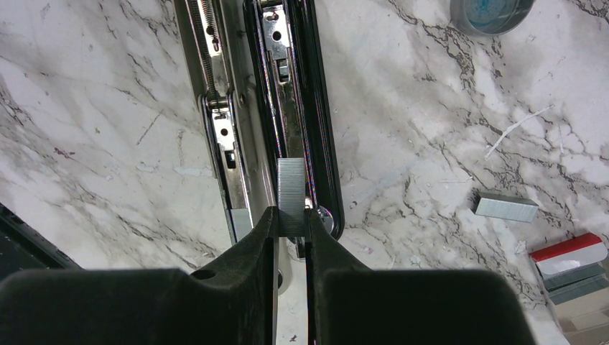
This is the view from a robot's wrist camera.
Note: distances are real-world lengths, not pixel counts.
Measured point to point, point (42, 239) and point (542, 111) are 14 in apart.
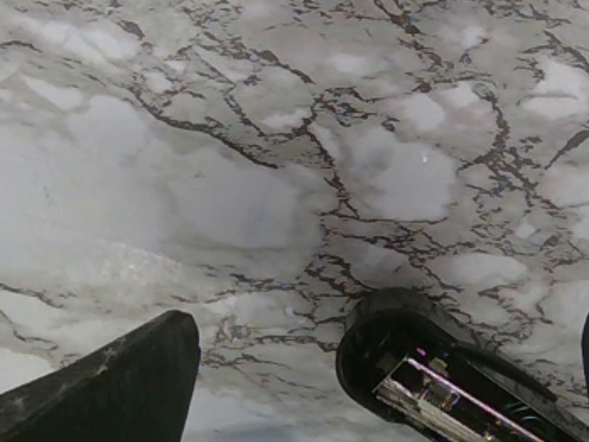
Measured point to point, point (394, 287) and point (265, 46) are 3 in apart.
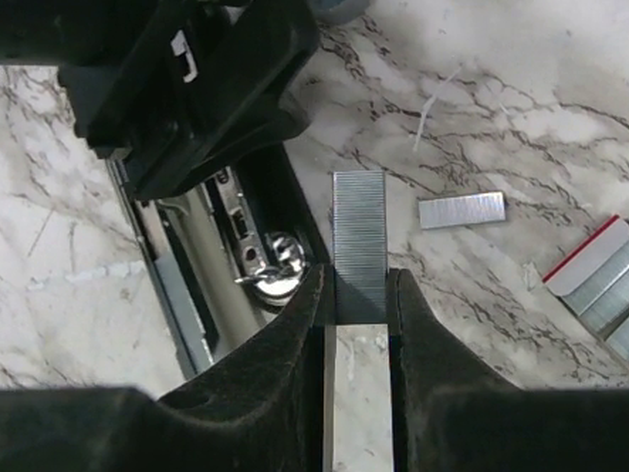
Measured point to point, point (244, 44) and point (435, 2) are 5 in apart.
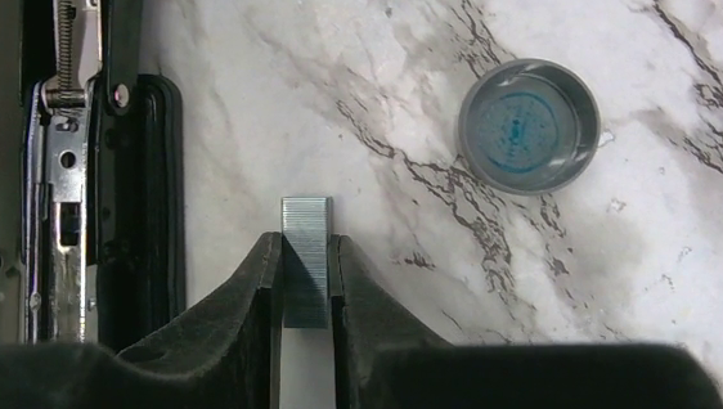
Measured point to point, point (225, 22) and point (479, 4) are 3 in apart.
